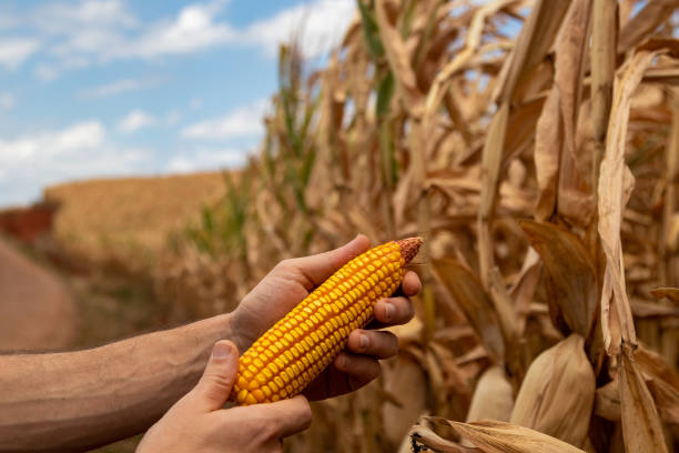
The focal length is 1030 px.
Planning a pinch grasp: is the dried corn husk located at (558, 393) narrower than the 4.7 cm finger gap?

no

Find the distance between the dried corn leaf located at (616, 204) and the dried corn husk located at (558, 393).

about 201 mm

